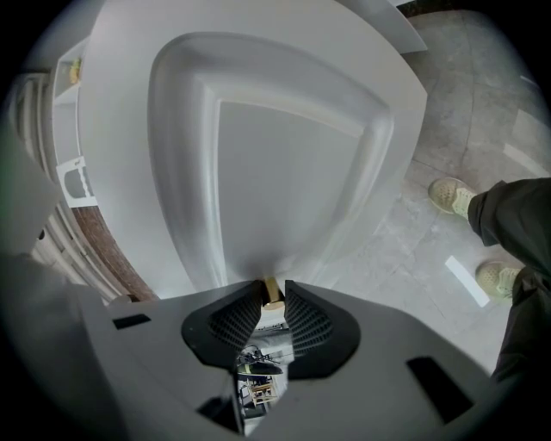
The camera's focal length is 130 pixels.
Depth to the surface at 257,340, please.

That's 97.9 cm.

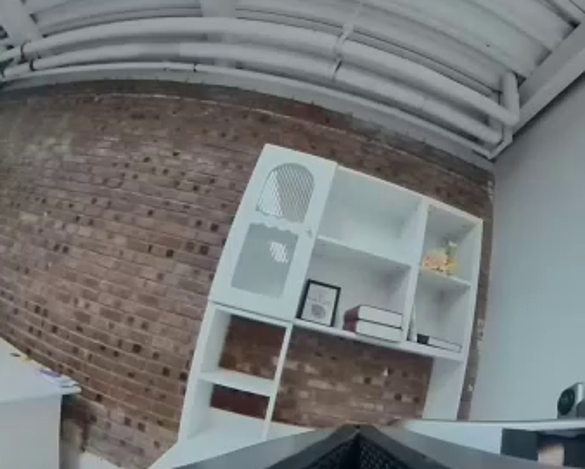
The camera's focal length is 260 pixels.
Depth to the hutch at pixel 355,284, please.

That's 114.0 cm.

